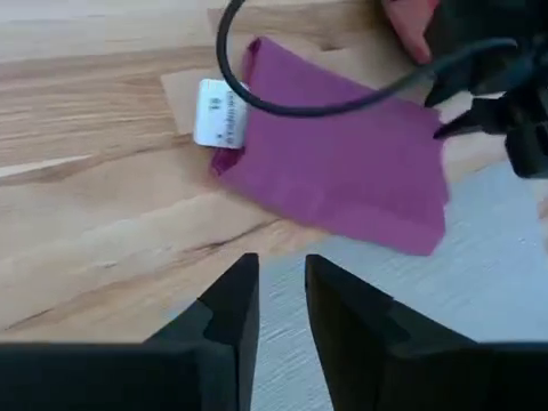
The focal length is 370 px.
<question>In the photo, does the magenta cloth napkin at pixel (x=344, y=171) lie right or left of the white label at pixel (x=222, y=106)?</question>
<answer>right</answer>
<question>The gripper's maximum opening is 0.06 metres. Is the white label narrow enough to go between the fingers?</question>
<answer>yes</answer>
<question>If the robot picked up the white label and carried it over to the magenta cloth napkin at pixel (x=344, y=171), would it move up or down in the image?</question>
<answer>down</answer>
